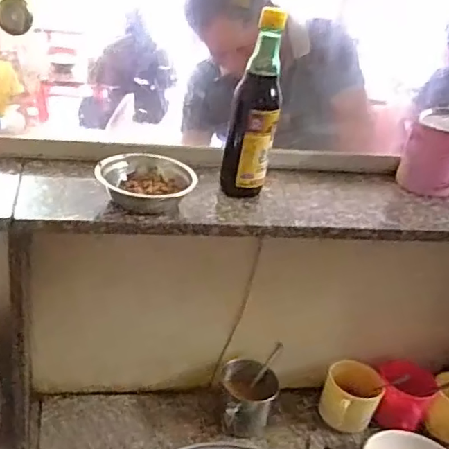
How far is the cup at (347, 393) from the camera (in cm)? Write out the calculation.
Edges: (363, 362), (339, 434)
True size: about 13.4 cm
Size in pixels = sqrt((363 - 339)^2 + (434 - 362)^2) = 76 px
Focal length: about 540 px
Depth = focal length * true size / size in pixels = 540 * 13.4 / 76 = 95.2 cm
